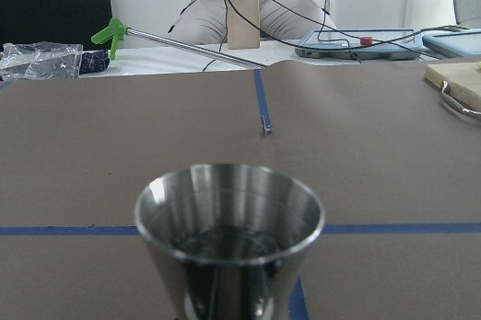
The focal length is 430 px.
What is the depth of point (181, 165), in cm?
38.6
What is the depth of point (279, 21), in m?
1.494
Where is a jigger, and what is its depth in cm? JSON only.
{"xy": [228, 230], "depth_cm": 19.5}
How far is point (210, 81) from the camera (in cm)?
61.7
